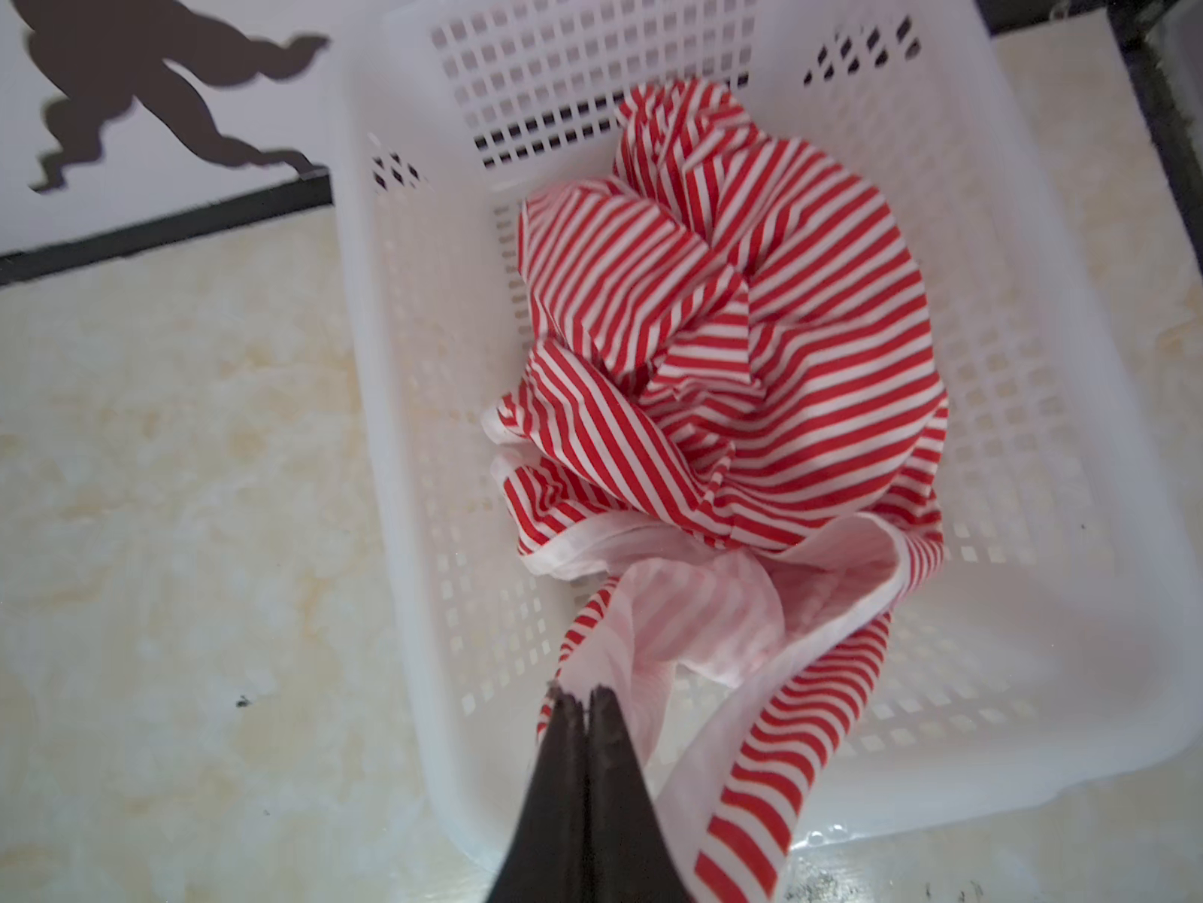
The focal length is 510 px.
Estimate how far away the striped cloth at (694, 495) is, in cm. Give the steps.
Physical size ≈ 19.1 cm
Edge pixels: (519, 532), (942, 444)
Size in pixels = √((942 − 519)² + (532 − 444)²) = 432 px
Depth = focal length × physical size / size in pixels = 510 × 19.1 / 432 = 22.5 cm
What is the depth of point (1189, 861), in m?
0.24
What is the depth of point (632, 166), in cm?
28.1
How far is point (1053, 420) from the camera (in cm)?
19.0
